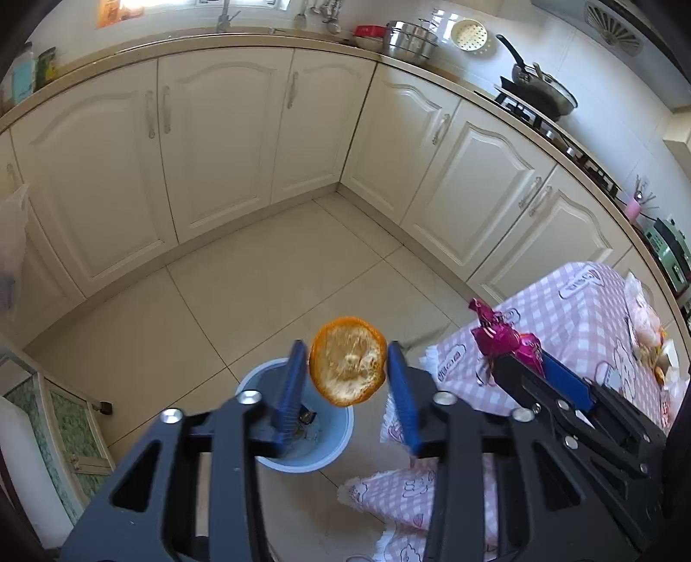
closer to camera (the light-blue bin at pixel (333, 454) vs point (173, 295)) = The light-blue bin at pixel (333, 454)
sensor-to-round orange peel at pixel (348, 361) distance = 11.6 cm
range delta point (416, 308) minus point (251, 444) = 100.1 cm
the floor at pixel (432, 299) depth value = 111.8 cm
